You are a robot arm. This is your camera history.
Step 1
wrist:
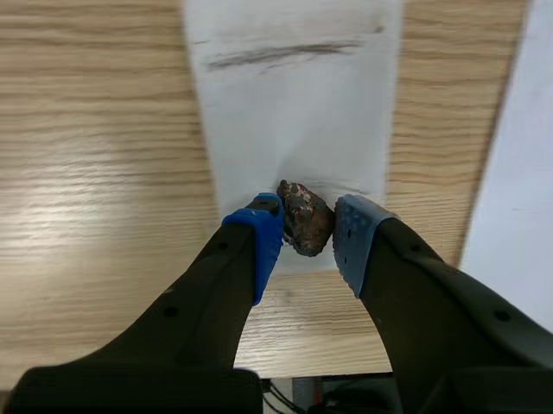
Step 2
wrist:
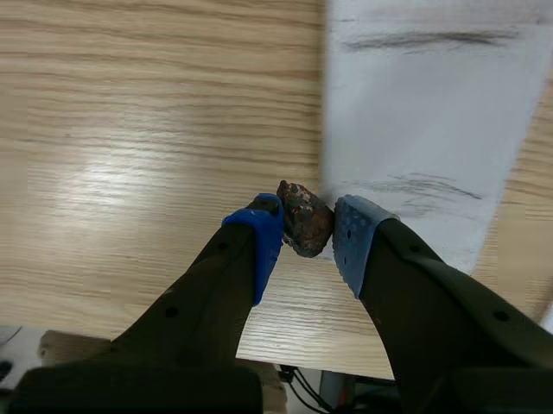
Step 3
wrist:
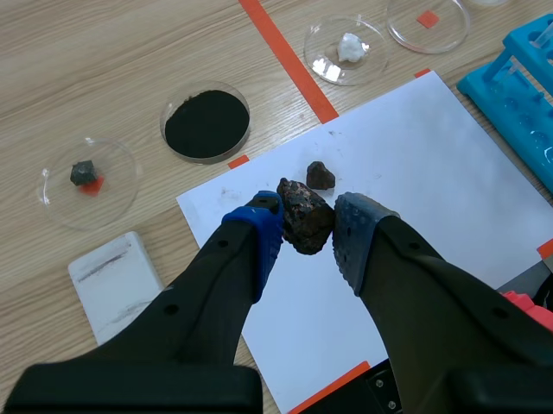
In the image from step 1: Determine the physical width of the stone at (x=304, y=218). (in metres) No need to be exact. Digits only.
0.02
